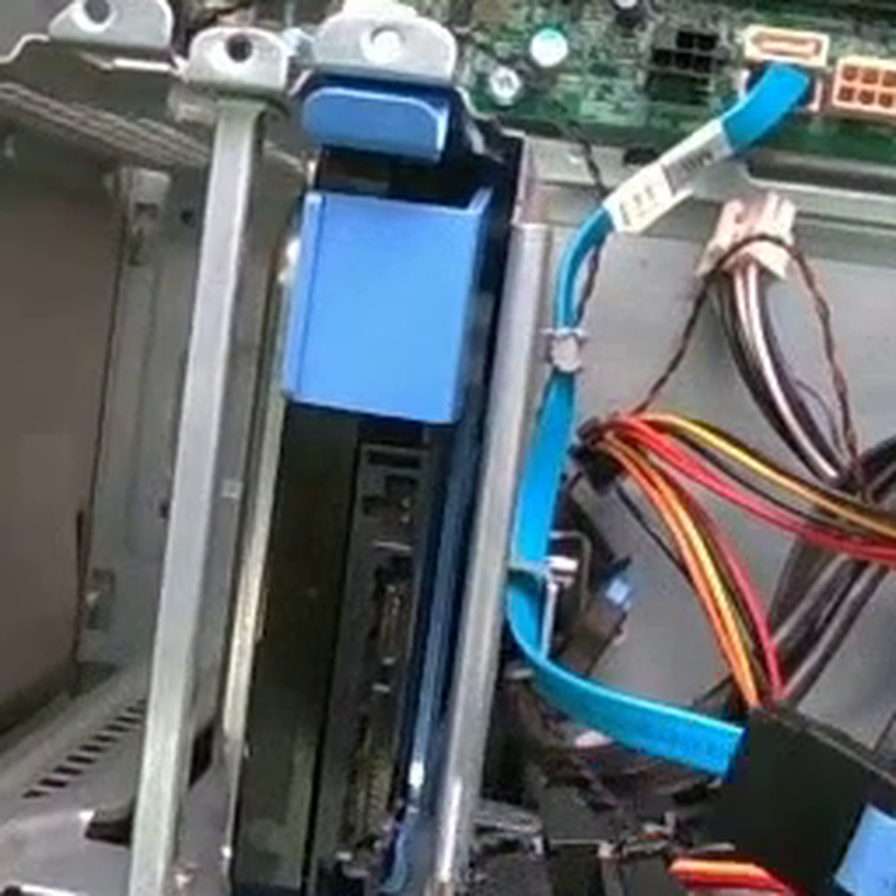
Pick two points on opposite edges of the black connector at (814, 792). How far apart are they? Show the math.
Actual size ≈ 1.8 cm
Endpoints: (772, 872), (845, 736)
Size in the image = √((845 - 772)² + (872 - 736)²) = 154 px
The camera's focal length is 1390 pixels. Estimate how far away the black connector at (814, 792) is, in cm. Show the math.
Distance from the camera = focal length · actual size / size in the image = 1390 · 1.8 / 154 = 16.2 cm
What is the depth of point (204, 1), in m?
0.31
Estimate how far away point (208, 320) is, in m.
0.17
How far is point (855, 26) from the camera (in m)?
0.30
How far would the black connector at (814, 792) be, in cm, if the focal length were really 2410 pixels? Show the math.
Distance from the camera = focal length · actual size / size in the image = 2410 · 1.8 / 154 = 28.2 cm
